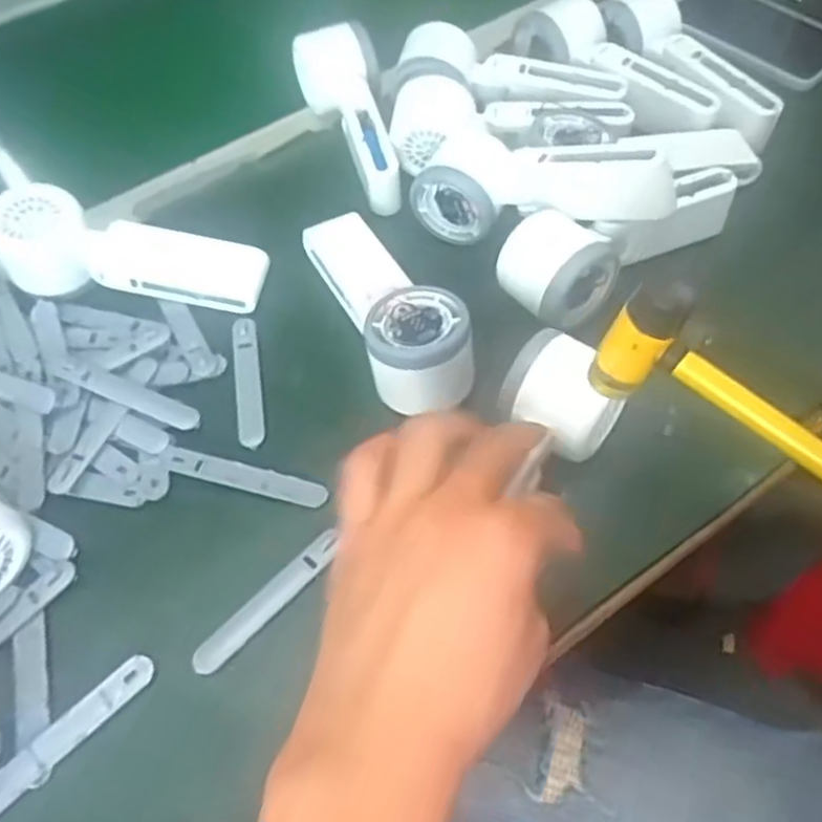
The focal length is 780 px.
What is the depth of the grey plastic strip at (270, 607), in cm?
39.9
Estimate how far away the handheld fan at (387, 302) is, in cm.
47.2
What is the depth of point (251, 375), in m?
0.470
